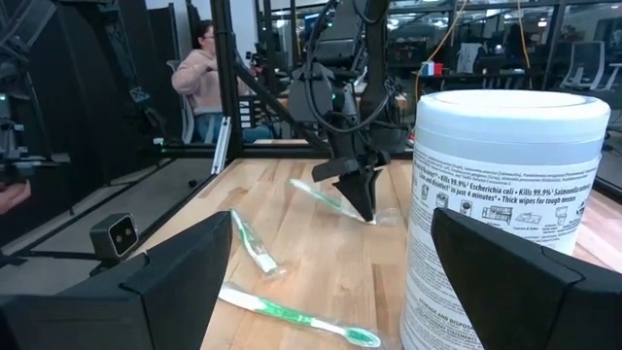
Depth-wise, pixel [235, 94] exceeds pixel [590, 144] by sixty-three centimetres.
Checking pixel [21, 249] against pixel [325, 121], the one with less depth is pixel [325, 121].
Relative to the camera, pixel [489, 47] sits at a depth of three hundred fifty-seven centimetres.
